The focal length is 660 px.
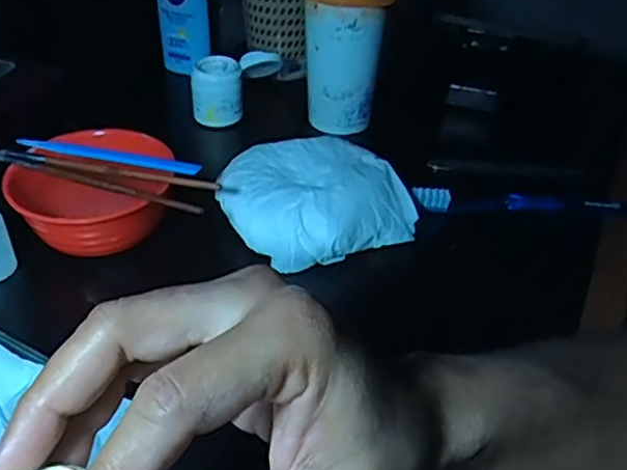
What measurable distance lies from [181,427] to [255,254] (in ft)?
0.924

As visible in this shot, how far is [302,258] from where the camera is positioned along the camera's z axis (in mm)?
434

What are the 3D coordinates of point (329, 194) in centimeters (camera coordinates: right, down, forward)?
(1.0, -2.7, 44.2)

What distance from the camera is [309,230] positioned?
0.428 meters

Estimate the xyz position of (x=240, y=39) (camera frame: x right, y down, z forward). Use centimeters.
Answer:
(-7.6, -20.4, 69.3)

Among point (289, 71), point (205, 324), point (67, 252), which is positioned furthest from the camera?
point (289, 71)

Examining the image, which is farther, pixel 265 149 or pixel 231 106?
pixel 231 106

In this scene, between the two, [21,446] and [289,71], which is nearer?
[21,446]

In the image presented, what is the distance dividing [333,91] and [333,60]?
2.8cm

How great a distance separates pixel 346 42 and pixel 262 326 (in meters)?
0.386

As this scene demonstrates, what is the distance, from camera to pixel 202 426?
6.98 inches

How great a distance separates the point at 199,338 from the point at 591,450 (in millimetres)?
170

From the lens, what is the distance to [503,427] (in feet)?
0.792

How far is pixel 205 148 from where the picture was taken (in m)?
0.611

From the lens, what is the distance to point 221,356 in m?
0.181

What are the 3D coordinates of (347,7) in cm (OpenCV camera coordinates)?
(2.6, -17.4, 51.0)

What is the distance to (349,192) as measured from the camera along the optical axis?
44.4 cm

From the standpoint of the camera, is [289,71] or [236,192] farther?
[289,71]

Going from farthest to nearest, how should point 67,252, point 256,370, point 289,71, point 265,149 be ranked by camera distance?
point 289,71, point 265,149, point 67,252, point 256,370

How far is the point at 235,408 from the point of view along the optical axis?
0.596 feet

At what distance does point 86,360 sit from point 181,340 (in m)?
0.029

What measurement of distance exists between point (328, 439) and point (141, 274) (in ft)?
0.872

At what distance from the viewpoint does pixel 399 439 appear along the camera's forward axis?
0.685 ft
